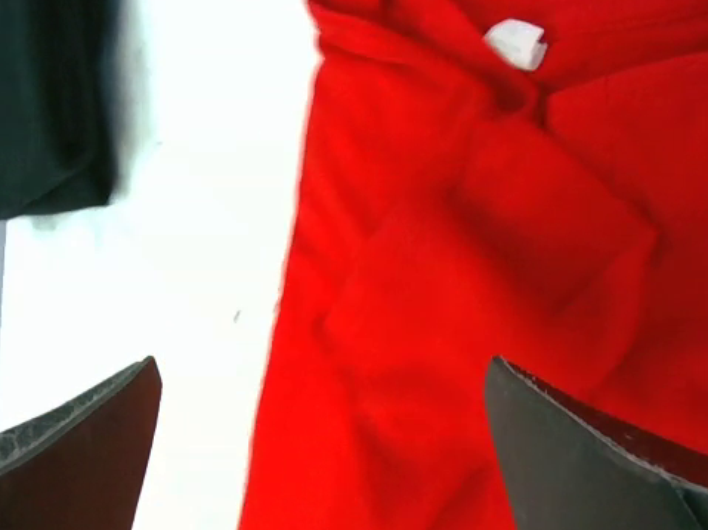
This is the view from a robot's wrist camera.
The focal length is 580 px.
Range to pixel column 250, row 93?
~35 cm
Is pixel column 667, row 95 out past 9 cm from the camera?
yes
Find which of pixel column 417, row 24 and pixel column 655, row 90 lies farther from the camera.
pixel column 417, row 24
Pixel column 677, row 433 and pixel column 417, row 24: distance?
~20 cm
